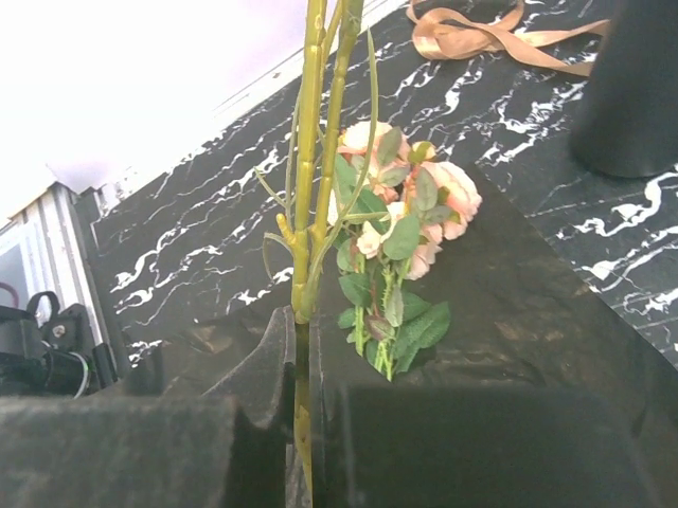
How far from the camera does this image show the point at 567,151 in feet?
1.521

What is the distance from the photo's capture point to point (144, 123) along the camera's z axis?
67.1cm

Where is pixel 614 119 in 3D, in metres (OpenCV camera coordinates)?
(0.223, -0.109, 0.383)

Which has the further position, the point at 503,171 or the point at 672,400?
the point at 503,171

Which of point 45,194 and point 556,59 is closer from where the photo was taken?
point 556,59

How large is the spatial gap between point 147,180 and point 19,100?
0.181 m

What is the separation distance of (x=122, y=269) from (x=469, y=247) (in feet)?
1.380

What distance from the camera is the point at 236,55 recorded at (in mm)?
664

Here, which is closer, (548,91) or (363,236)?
(363,236)

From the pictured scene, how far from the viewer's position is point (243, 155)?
0.588m

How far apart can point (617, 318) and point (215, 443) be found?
1.386 feet

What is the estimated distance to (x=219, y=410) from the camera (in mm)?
39

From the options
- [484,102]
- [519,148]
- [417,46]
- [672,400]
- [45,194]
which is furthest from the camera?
[45,194]

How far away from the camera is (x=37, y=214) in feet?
2.183

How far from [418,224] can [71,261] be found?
479mm

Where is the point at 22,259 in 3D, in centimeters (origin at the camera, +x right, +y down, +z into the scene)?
(-45.8, 0.8, 63.4)

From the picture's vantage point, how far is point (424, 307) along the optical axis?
1.420ft

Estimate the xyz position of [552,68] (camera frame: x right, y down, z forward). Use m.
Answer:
(0.226, -0.197, 0.499)

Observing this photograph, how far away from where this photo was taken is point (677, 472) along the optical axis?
297 mm

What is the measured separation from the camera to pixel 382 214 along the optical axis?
0.412 metres

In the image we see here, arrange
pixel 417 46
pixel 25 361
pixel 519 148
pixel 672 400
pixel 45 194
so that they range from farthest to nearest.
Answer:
1. pixel 45 194
2. pixel 417 46
3. pixel 519 148
4. pixel 25 361
5. pixel 672 400

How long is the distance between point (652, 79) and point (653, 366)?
20.6 centimetres

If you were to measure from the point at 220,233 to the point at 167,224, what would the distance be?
84 mm
